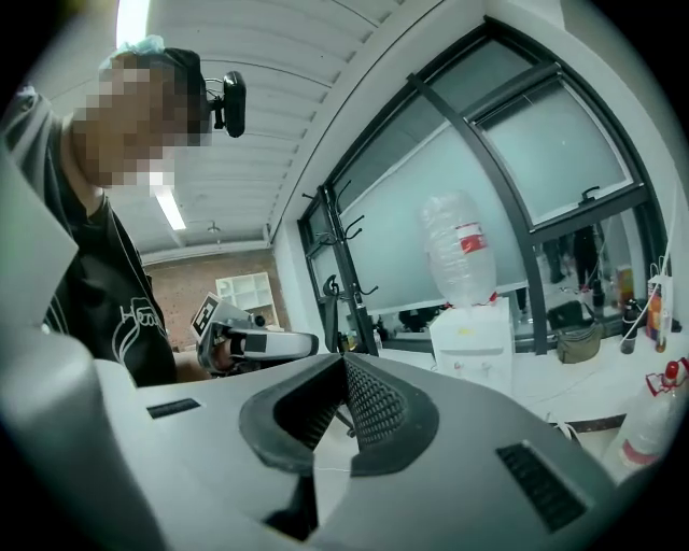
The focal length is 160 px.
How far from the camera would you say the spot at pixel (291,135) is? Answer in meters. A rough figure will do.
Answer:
1.51 meters
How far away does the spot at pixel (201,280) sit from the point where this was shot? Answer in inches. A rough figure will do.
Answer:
101 inches
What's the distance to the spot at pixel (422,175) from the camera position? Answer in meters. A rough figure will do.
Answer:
1.06 meters
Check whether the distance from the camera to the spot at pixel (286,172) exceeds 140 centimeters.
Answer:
yes
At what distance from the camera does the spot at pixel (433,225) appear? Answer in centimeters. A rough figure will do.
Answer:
54 centimeters
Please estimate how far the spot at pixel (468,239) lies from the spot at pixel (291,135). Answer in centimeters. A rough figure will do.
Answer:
212 centimeters
